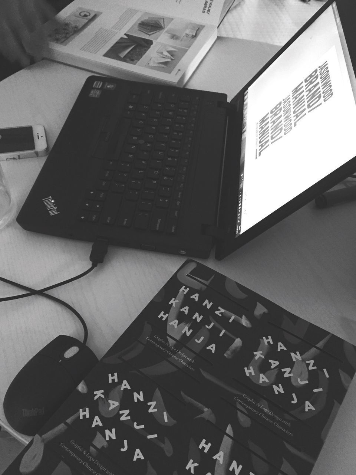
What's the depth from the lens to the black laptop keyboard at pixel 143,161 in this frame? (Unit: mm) That's 768 millimetres.
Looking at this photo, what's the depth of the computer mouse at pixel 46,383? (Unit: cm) It's roughly 57.2 centimetres from the lens.
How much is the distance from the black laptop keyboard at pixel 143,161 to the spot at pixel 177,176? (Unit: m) Around 0.055 metres, point to point.
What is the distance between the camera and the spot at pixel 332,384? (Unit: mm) The camera is 582 millimetres from the spot at pixel 332,384.
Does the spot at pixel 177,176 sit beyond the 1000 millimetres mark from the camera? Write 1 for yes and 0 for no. 0
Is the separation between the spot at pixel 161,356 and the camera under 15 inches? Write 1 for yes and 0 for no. 0
